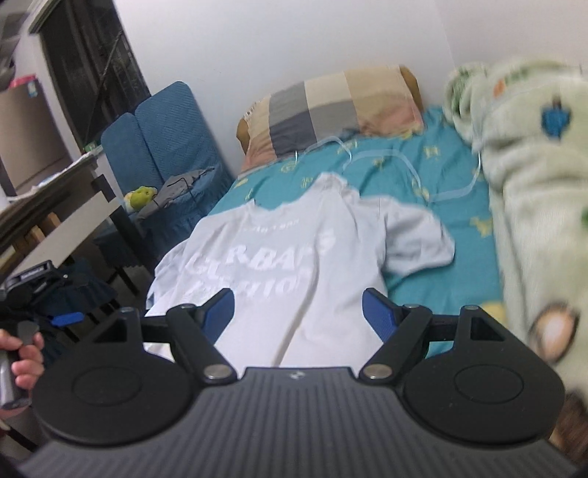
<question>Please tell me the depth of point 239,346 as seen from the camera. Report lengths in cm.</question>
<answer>34.1 cm</answer>
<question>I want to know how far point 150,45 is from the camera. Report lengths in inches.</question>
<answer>42.7 in</answer>
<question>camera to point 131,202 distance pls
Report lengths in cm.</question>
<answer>119.0 cm</answer>
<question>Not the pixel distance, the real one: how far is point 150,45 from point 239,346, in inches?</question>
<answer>61.9 in</answer>
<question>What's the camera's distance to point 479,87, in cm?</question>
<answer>41.6 cm</answer>
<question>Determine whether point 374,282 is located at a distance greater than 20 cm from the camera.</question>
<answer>yes</answer>
